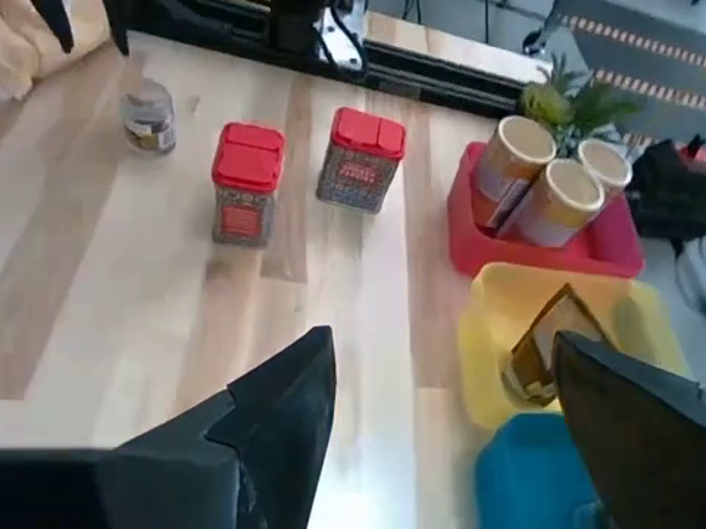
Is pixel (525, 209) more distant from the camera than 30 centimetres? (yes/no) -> yes
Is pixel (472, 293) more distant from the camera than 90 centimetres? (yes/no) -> no
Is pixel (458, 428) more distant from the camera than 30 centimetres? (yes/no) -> yes
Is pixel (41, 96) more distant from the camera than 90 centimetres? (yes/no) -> no
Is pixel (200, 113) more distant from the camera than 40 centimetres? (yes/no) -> yes
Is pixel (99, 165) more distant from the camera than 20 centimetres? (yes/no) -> yes
